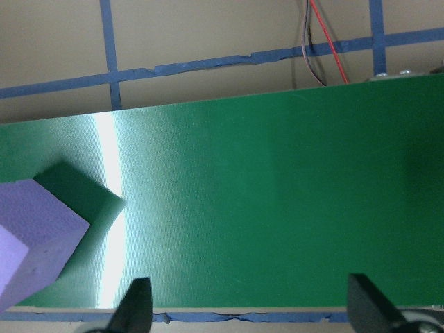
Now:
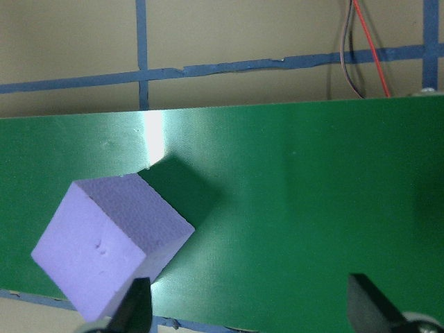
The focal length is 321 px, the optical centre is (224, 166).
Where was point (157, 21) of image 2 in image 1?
[123, 22]
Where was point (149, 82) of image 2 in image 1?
[120, 84]
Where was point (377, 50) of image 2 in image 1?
[333, 43]
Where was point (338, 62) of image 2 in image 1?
[301, 55]
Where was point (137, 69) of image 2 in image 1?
[107, 71]
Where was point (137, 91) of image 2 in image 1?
[108, 93]
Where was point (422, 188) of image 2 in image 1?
[384, 159]
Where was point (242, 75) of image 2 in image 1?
[213, 72]
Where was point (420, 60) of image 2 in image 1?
[370, 50]
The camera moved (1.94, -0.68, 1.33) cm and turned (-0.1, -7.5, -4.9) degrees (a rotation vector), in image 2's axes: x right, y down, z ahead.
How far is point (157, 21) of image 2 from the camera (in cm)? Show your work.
In image 1: (123, 22)
Lens distortion: small
Corrected for the turn = (123, 22) rotated by (0.1, 7.5, 4.9) degrees = (180, 19)
Parallax in x = 180 - 157 = 23 px
Pixels from centre = 180 - 224 = -44 px
Depth = (focal length * move right - pixels from centre * move ahead) / parallax = (321 * 1.94 - (-44) * 1.33) / 23 = (622.74 - (-58.52)) / 23 = 681.26 / 23 = 29.6 cm
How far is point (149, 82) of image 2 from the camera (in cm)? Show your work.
In image 1: (120, 84)
Lens distortion: small
Corrected for the turn = (120, 84) rotated by (0.1, 7.5, 4.9) degrees = (172, 79)
Parallax in x = 172 - 149 = 23 px
Pixels from centre = 172 - 224 = -52 px
Depth = (focal length * move right - pixels from centre * move ahead) / parallax = (321 * 1.94 - (-52) * 1.33) / 23 = (622.74 - (-69.16)) / 23 = 691.9 / 23 = 30.1 cm
